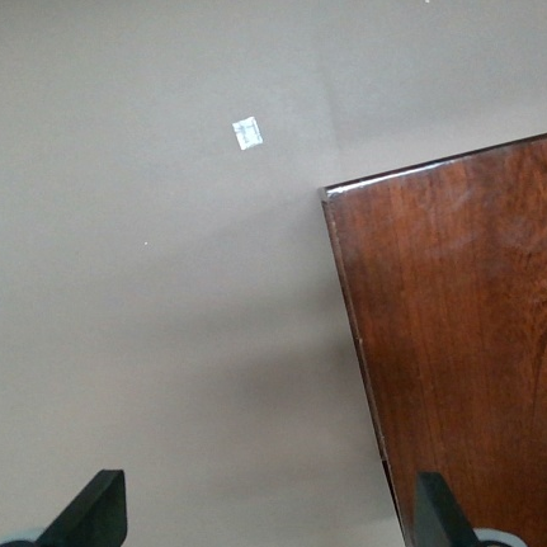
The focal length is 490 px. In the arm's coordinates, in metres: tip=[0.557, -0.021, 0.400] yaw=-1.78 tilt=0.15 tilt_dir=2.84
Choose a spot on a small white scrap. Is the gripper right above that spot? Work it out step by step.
Small white scrap: at (245, 130)
Where the gripper would land: (297, 271)
Offset right in the picture: about -0.051 m
Offset up in the picture: about 0.152 m
Picture right, in the arm's axes = (cos(yaw), sin(yaw)) = (cos(-1.78), sin(-1.78)) = (-0.208, -0.978)
Picture up, in the arm's axes = (-sin(yaw), cos(yaw)) = (0.978, -0.208)
Move = offset right * picture right + offset up * picture up = -0.051 * (-0.208, -0.978) + 0.152 * (0.978, -0.208) = (0.159, 0.018) m
Goal = tip + move = (0.557, -0.021) + (0.159, 0.018) = (0.716, -0.003) m
Length of the move = sqrt(0.159^2 + 0.018^2) = 0.160 m
Lined up (within 0.02 m)? 0.160 >= 0.02, so no
